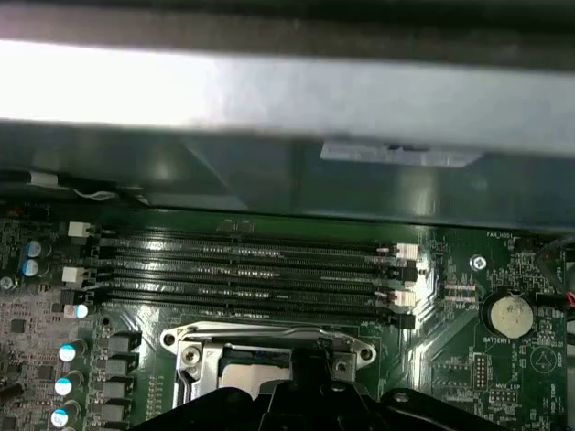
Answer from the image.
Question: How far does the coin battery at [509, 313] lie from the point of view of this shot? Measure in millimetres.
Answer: ~168 millimetres.

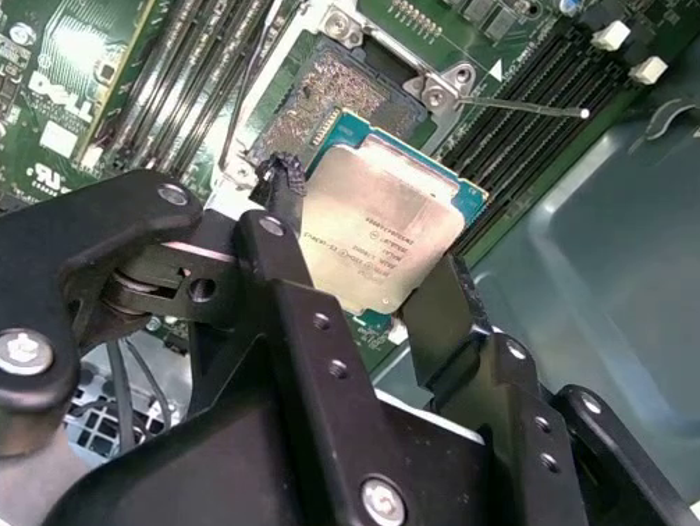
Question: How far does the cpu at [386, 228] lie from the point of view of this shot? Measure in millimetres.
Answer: ~151 millimetres.

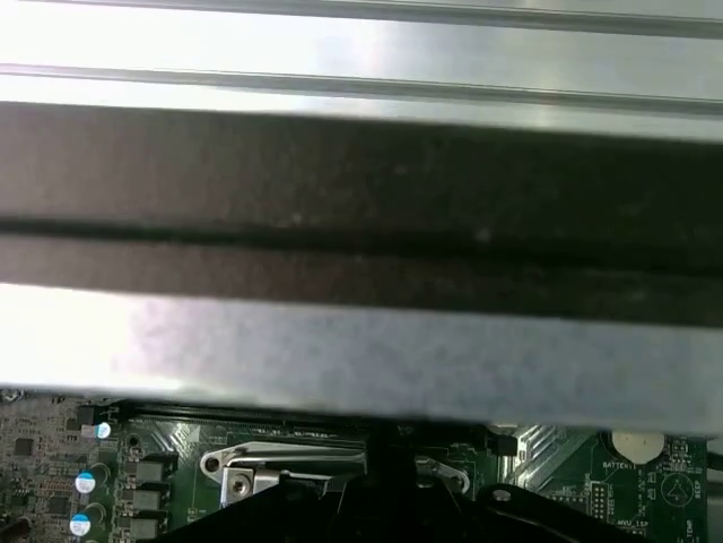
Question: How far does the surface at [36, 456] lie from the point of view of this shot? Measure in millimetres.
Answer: ~175 millimetres.

